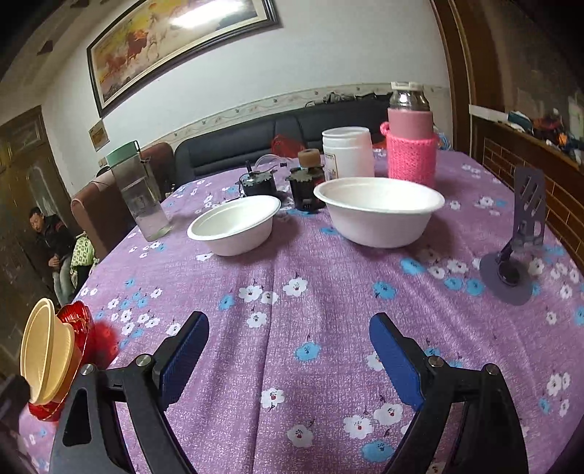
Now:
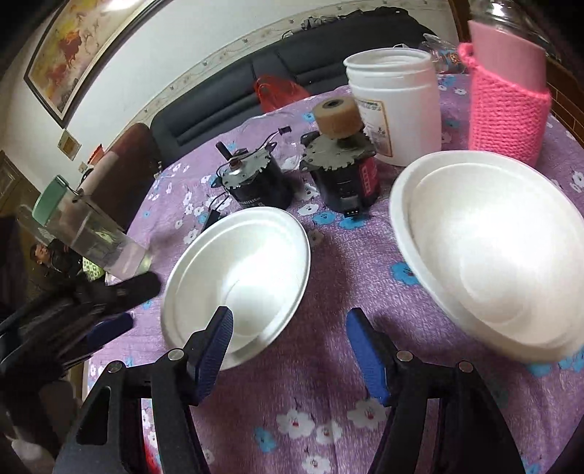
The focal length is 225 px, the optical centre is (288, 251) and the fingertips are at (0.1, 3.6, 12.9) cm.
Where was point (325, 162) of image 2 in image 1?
[297, 177]
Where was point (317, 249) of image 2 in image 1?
[284, 223]
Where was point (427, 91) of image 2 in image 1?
[362, 150]
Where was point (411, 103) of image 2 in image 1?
[351, 156]
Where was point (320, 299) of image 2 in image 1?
[280, 237]
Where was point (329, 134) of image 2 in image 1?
[303, 165]
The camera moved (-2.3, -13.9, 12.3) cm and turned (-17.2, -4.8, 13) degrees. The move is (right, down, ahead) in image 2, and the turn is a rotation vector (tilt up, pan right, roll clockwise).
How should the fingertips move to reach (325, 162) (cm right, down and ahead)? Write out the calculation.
In image 1: (297, 177)
Lens distortion: small
Corrected for the turn = (297, 177) rotated by (17.2, 4.8, -13) degrees = (291, 89)
Disparity in y = 89 - 162 = -73 px
Pixels from centre = 89 - 251 = -162 px
Depth = (focal length · move down - pixels from centre · move ahead) / disparity = (225 · (-13.9) - (-162) · 12.3) / (-73) = (-3127.5 - (-1992.6)) / (-73) = -1134.9 / (-73) = 15.5 cm
Right of the camera ≈ 2.7 cm
Down from the camera ≈ -6.6 cm
Offset = (right, down, depth) - fingertips = (2.7, -6.6, 15.5) - (0.1, 3.6, 12.9) = (2.6, -10.2, 2.6) cm
Would the fingertips close on that exact spot? no
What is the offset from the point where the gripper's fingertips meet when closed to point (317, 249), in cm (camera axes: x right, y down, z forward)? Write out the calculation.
In image 1: (284, 223)
Lens distortion: small
Corrected for the turn = (284, 223) rotated by (17.2, 4.8, -13) degrees = (288, 150)
Disparity in y = 150 - 249 = -99 px
Pixels from centre = 150 - 251 = -101 px
Depth = (focal length · move down - pixels from centre · move ahead) / disparity = (225 · (-13.9) - (-101) · 12.3) / (-99) = (-3127.5 - (-1242.3)) / (-99) = -1885.2 / (-99) = 19.0 cm
Right of the camera = (x - centre x) · depth / focal length = (317 - 288) · 19.0 / 225 = 2.4 cm
Down from the camera = (y - centre y) · depth / focal length = (249 - 251) · 19.0 / 225 = -0.2 cm
Offset = (right, down, depth) - fingertips = (2.4, -0.2, 19.0) - (0.1, 3.6, 12.9) = (2.3, -3.8, 6.1) cm
Would the fingertips close on that exact spot? no
